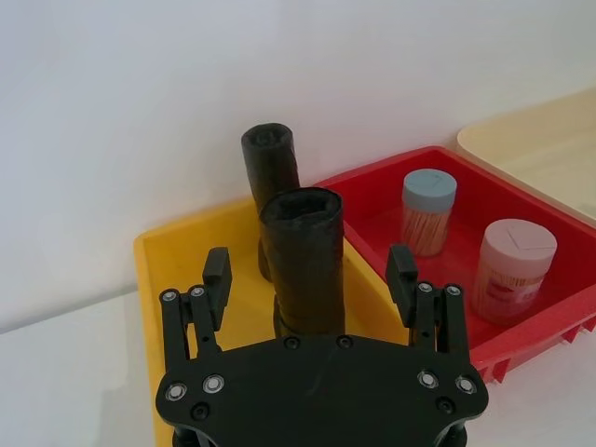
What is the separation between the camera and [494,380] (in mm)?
285

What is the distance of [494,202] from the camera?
0.389m

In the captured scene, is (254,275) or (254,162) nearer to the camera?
(254,162)

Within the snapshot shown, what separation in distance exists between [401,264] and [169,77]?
26.5 cm

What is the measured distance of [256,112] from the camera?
369 mm

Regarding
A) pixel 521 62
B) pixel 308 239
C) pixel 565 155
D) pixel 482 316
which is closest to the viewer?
pixel 308 239

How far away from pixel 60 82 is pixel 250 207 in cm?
20.4

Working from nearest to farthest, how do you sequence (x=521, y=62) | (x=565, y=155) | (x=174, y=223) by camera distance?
(x=174, y=223) → (x=521, y=62) → (x=565, y=155)

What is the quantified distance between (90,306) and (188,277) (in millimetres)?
110

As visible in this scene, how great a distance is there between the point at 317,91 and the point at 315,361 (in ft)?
1.052

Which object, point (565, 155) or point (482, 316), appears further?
point (565, 155)

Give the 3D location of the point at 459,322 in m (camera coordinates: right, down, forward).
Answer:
(0.062, 0.038, 0.139)

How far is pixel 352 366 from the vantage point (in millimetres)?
110

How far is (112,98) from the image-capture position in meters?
0.311

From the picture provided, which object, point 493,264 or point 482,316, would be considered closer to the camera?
point 493,264

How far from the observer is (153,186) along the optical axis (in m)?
0.373

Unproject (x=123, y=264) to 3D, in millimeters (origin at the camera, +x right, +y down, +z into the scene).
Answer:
(-194, 45, 408)

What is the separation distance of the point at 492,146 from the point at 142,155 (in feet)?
1.493

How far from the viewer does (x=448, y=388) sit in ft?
0.341

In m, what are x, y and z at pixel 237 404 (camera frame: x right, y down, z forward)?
(-0.017, 0.050, 0.101)

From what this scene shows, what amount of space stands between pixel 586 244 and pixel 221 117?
1.132 ft

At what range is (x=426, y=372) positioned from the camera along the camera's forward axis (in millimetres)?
109

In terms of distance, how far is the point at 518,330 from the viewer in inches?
9.52
